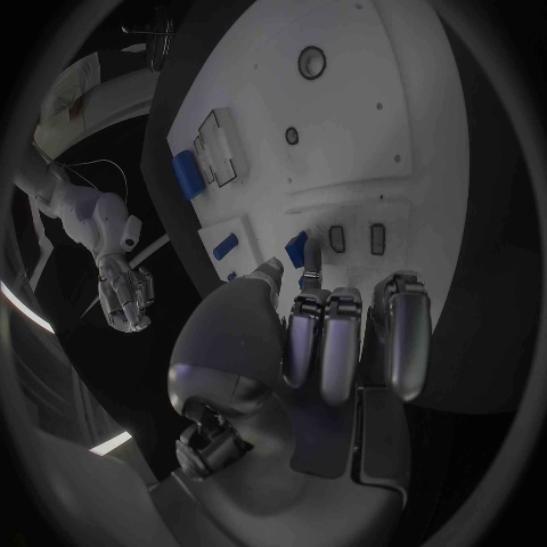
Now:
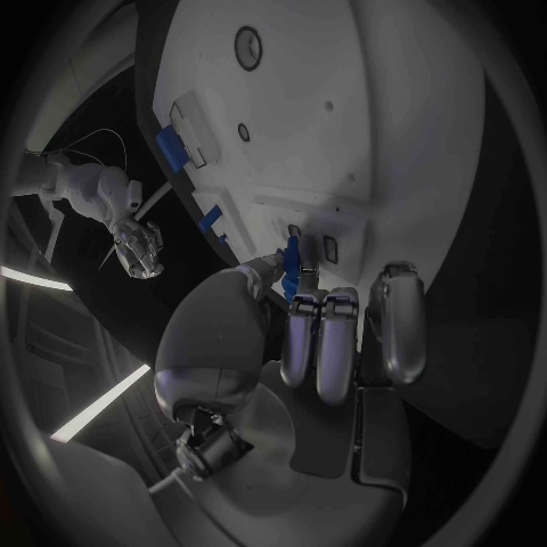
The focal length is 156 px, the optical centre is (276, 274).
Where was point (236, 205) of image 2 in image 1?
[257, 232]
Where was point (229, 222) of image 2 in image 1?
[246, 251]
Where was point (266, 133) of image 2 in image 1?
[318, 133]
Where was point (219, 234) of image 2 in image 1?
[226, 273]
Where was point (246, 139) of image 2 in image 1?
[294, 142]
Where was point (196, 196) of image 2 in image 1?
[203, 233]
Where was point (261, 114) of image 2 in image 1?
[315, 115]
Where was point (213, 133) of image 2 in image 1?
[244, 149]
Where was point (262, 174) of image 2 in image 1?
[306, 177]
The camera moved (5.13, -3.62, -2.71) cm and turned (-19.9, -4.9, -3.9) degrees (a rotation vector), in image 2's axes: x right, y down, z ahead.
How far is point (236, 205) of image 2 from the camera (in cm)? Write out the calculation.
Match in image 1: (257, 232)
Lens distortion: too large to triangulate
Estimated depth ≈ 20.3 cm
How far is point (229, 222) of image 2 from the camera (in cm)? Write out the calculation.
Match in image 1: (246, 251)
Lens distortion: too large to triangulate
Estimated depth ≈ 22.6 cm
